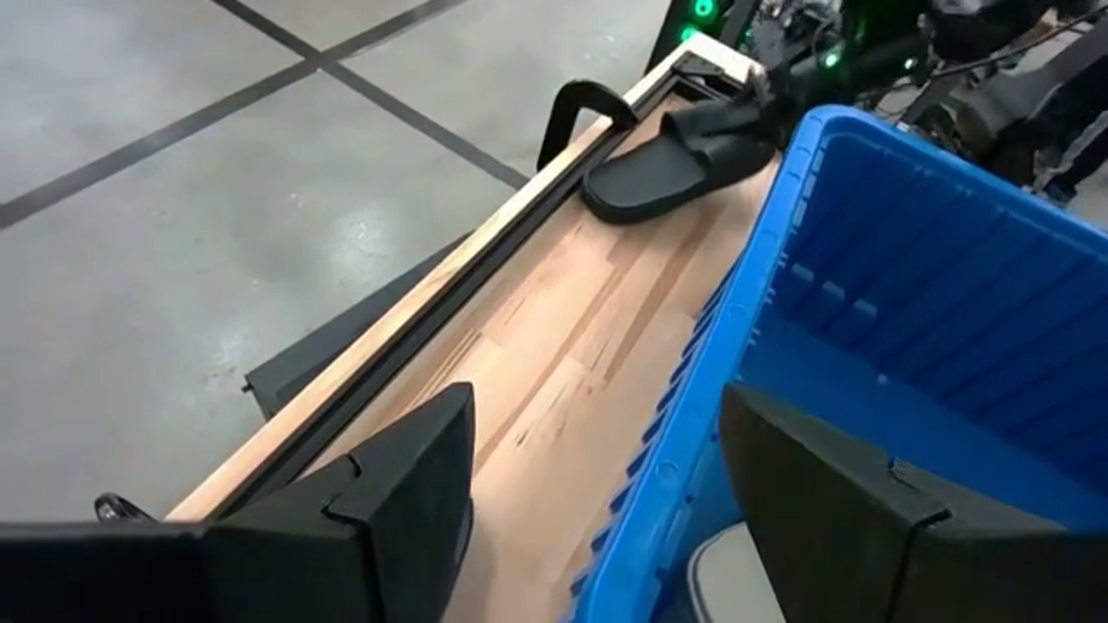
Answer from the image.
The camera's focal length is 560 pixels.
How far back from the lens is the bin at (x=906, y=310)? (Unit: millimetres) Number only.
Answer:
492
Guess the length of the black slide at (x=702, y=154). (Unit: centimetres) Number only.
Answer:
19.2
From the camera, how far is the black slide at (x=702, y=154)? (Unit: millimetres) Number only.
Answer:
590
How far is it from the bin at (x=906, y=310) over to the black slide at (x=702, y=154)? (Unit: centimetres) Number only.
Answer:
24.8
